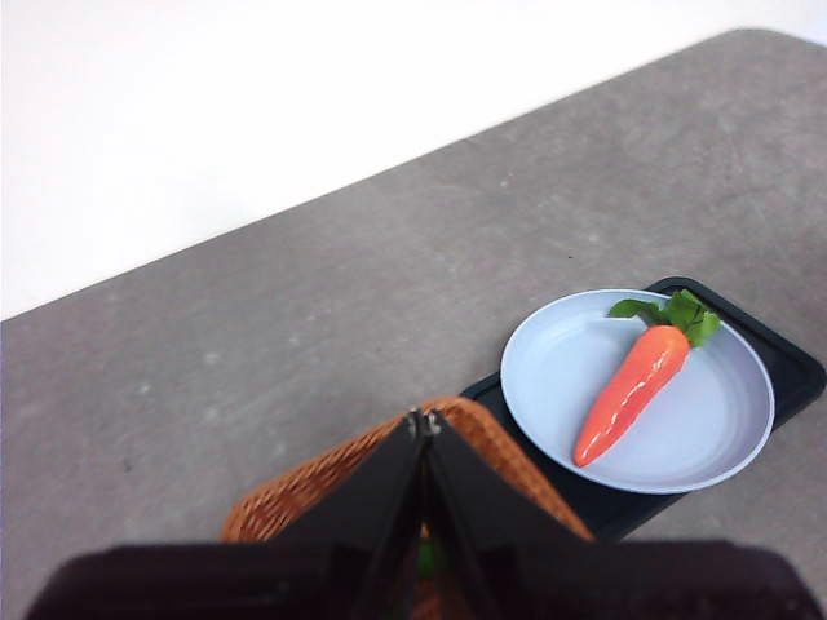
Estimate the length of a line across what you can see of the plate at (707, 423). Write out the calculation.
True size ≈ 20.2 cm
Edges: (513, 334), (758, 449)
Apparent size = √((758 − 513)² + (449 − 334)²) = 271 px
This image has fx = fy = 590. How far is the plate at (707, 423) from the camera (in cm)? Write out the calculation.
Depth = focal length × true size ÷ apparent size = 590 × 20.2 ÷ 271 = 44.0 cm
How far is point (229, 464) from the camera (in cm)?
49.0
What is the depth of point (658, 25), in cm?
88.6
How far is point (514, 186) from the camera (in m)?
0.729
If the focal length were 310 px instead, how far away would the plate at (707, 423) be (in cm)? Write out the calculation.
Depth = focal length × true size ÷ apparent size = 310 × 20.2 ÷ 271 = 23.1 cm
